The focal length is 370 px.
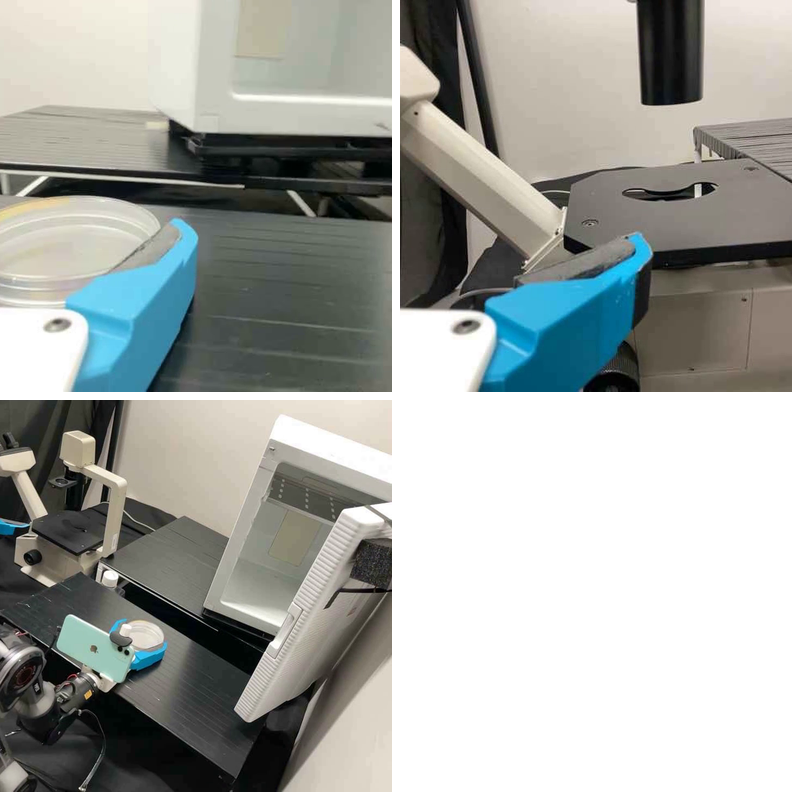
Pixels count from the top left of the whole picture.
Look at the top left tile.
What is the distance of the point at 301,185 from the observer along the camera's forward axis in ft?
1.310

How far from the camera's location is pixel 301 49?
2.080ft

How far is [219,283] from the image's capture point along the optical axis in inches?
7.53

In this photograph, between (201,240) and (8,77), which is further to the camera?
(8,77)

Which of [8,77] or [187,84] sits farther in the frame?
[8,77]

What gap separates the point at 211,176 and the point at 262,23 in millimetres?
341

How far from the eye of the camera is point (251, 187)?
15.73 inches

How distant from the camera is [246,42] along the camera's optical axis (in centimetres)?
60.7

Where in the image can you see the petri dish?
(61, 245)

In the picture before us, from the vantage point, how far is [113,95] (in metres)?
0.980

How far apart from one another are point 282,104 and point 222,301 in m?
0.260

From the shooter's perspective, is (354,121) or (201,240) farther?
(354,121)

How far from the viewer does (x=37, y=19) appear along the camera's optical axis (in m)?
0.900

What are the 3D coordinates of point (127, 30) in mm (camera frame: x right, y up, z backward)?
(-174, 417, -924)

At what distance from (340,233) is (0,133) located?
50.0cm

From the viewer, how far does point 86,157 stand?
431 millimetres

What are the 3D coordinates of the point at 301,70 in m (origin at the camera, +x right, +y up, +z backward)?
(0.181, 0.215, -0.648)

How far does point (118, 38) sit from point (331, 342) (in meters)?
0.934
